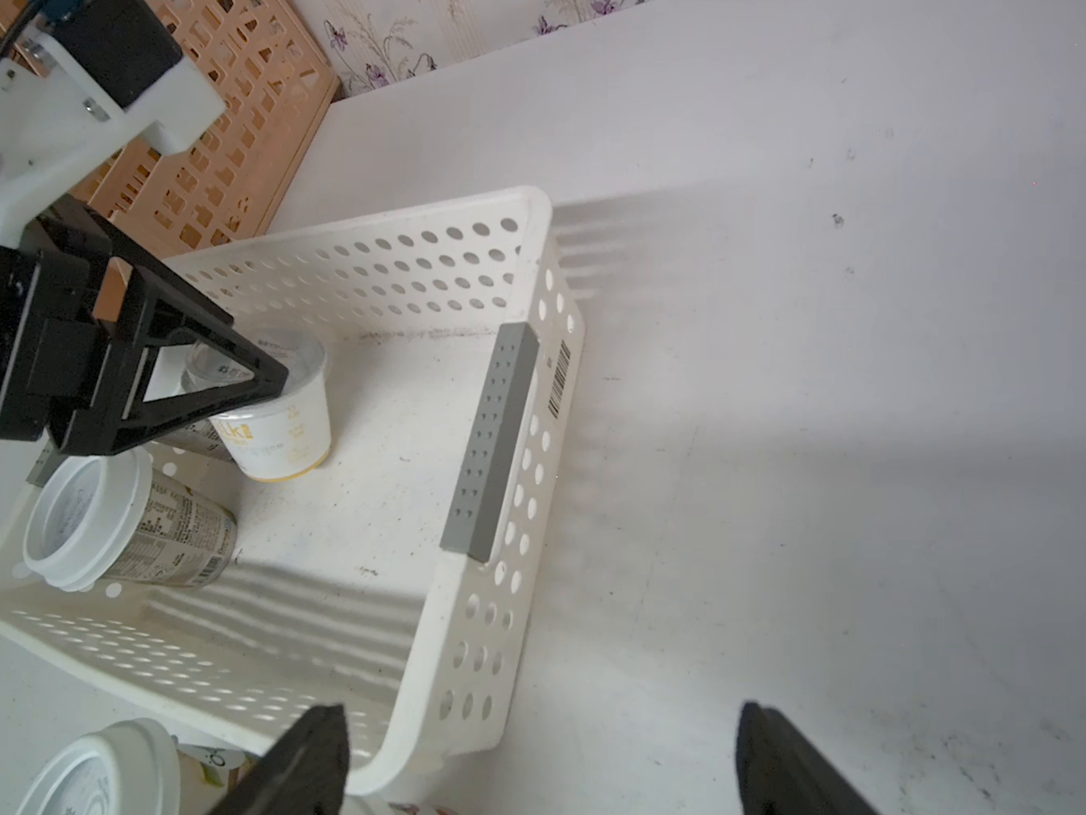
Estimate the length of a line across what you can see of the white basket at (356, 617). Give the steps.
Real size: about 21.8 cm
Opposite edges: (210, 733), (420, 207)
Apparent size = sqrt((420 - 210)^2 + (733 - 207)^2) = 566 px
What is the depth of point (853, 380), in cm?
22.4
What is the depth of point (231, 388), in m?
0.249
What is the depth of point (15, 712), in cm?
35.7
